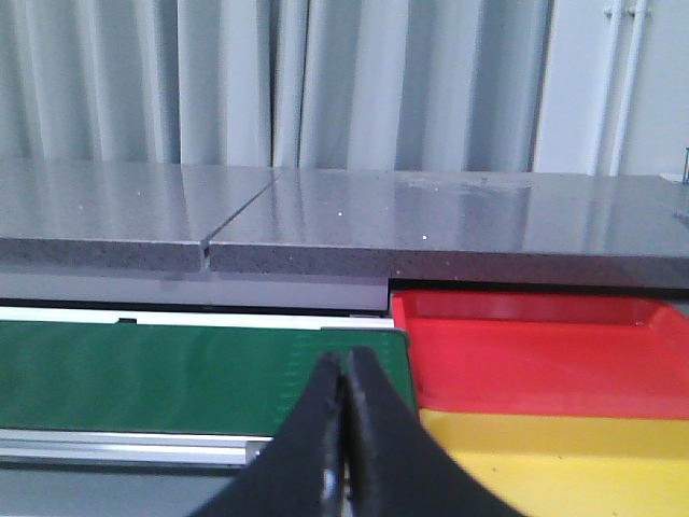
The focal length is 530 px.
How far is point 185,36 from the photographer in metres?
1.18

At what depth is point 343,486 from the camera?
0.09 metres

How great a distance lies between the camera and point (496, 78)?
1214 mm

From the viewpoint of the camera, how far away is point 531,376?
1.726 ft

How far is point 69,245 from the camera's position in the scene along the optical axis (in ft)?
2.10

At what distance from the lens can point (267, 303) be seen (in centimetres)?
67.1

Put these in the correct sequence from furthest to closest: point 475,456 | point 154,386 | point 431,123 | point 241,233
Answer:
1. point 431,123
2. point 241,233
3. point 475,456
4. point 154,386

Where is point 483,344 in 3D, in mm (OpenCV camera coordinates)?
(158, 109, 590)

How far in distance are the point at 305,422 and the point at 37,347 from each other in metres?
0.44

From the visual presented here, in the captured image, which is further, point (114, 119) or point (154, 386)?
point (114, 119)

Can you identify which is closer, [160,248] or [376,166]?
[160,248]

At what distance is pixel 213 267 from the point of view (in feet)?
2.11

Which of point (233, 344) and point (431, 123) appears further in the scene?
point (431, 123)

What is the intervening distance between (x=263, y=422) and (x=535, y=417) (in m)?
0.21

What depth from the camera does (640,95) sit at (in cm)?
114.4

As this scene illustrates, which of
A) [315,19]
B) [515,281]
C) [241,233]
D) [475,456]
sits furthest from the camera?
[315,19]

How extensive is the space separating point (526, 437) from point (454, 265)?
0.791 ft

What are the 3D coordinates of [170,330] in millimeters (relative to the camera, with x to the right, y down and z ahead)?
(-150, 74, 467)

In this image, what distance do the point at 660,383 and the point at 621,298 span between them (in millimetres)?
134

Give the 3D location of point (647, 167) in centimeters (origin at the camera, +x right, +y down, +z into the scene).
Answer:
(67.6, -17.3, 118.0)

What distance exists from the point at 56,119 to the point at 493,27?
103.3cm

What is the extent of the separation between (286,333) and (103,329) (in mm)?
161

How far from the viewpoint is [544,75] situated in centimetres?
117.9
